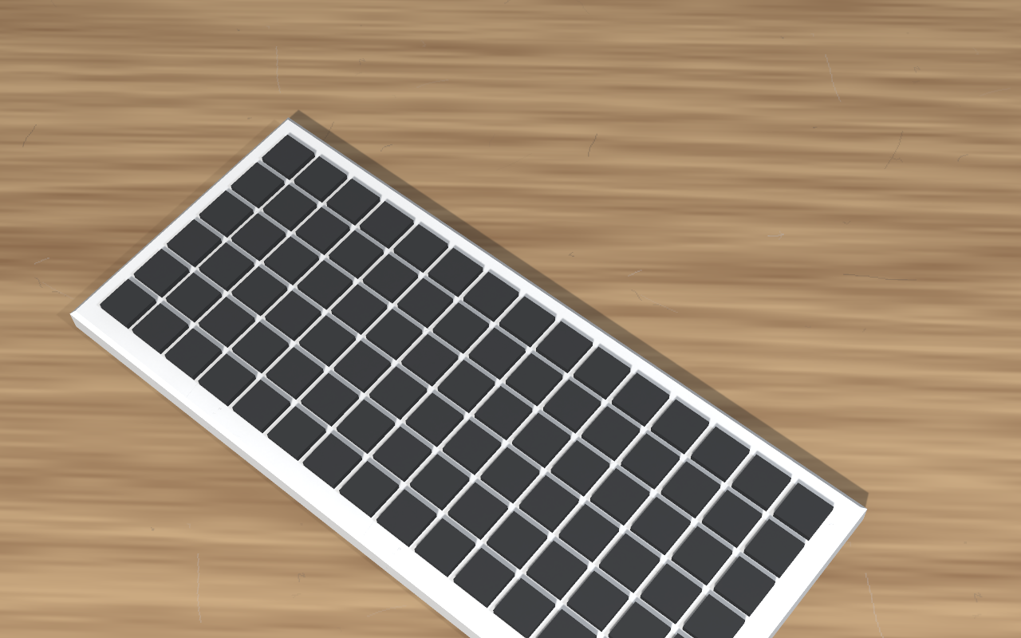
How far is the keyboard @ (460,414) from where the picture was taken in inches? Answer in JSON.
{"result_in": 24.4}
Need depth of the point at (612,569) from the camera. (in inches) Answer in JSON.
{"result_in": 23.0}
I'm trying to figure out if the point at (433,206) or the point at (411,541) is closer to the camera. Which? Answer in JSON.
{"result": "point at (411,541)"}
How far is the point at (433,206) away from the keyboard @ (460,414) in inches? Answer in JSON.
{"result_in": 4.5}
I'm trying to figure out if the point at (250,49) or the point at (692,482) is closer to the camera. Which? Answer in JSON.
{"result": "point at (692,482)"}
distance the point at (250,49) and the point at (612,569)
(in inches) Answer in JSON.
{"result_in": 12.2}
